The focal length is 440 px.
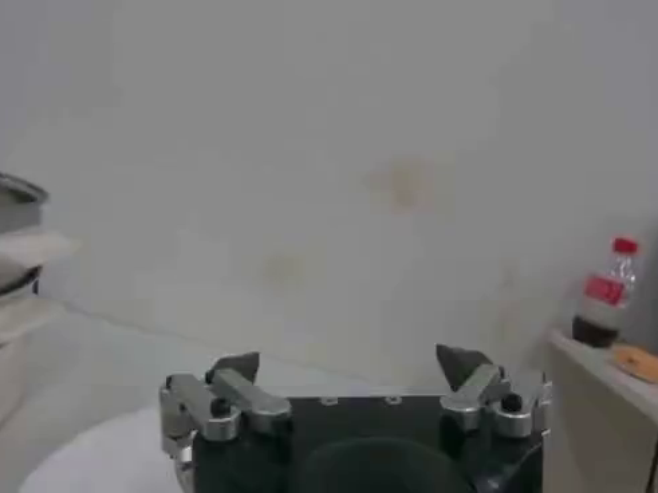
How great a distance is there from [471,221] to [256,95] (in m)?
0.363

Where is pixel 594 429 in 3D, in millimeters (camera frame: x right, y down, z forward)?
(447, 308, 723)

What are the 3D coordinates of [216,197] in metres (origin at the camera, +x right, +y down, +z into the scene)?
(-0.166, -0.072, 0.645)

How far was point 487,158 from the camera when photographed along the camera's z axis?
2.096ft

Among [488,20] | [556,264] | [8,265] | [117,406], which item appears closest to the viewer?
[8,265]

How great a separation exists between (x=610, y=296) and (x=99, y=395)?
2.267ft

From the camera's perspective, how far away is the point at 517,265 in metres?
0.670

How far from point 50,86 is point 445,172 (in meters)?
0.595

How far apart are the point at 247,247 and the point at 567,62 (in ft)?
1.745

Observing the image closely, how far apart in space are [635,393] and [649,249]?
10.92 inches

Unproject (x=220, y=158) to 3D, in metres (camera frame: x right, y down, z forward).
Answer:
(-0.157, -0.127, 0.636)

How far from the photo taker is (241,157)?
63.5 centimetres

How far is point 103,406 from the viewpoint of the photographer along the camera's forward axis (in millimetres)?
475

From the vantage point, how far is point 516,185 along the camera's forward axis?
2.122ft

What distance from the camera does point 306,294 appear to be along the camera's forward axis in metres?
0.671

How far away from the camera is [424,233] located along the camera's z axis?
0.658m

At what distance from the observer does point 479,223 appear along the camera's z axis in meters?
0.656

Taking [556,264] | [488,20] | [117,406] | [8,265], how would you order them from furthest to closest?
1. [556,264]
2. [488,20]
3. [117,406]
4. [8,265]

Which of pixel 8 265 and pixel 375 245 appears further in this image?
pixel 375 245

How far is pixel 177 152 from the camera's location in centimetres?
63.5

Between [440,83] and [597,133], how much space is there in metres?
0.245

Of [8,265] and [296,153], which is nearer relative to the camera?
[8,265]

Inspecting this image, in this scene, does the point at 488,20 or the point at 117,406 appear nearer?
the point at 117,406
